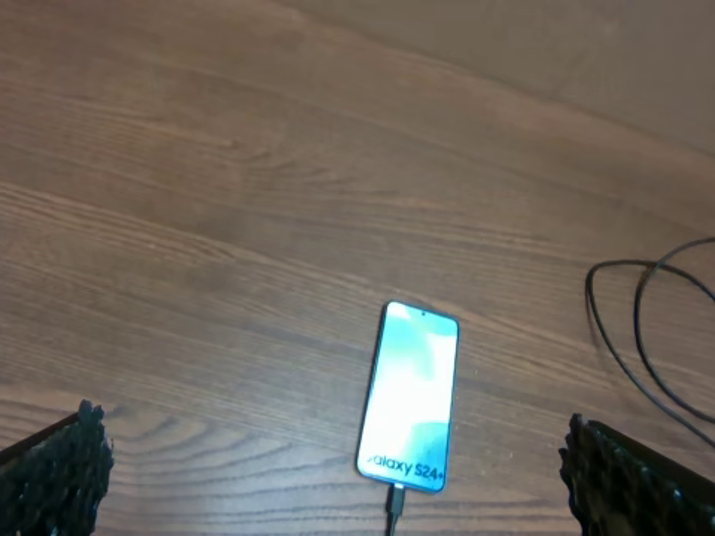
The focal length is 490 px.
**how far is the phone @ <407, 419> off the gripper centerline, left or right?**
Compared with the fingertips, the phone @ <407, 419> sits off to the side by 5.7 centimeters right.

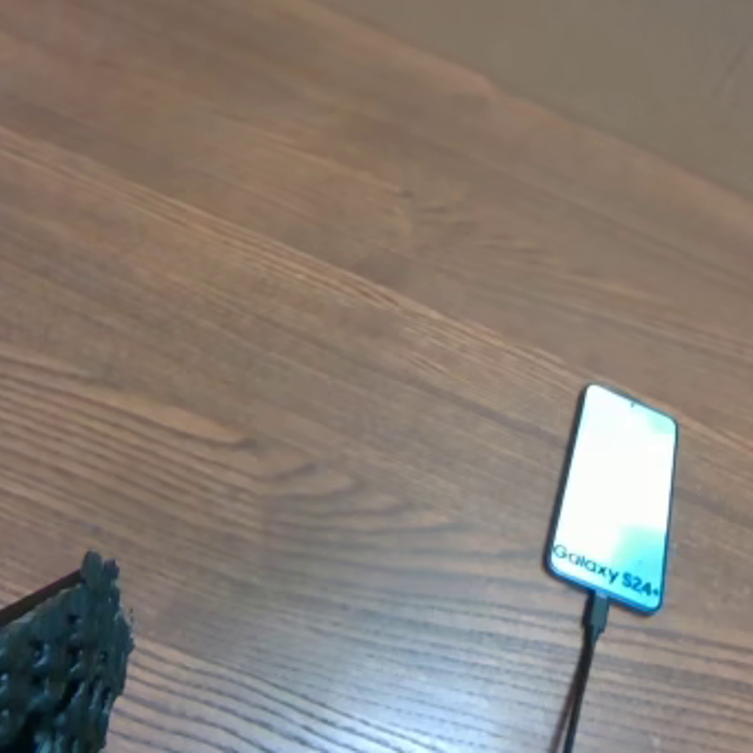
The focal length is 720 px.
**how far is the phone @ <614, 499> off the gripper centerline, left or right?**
Compared with the fingertips, the phone @ <614, 499> sits off to the side by 9.4 centimeters right.

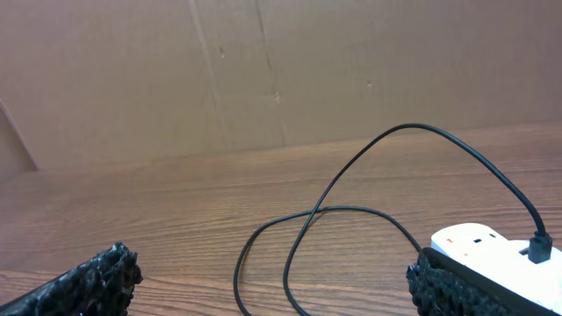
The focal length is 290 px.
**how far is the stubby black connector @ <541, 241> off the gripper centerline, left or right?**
Compared with the fingertips, the stubby black connector @ <541, 241> sits off to the side by 20.4 centimeters right.

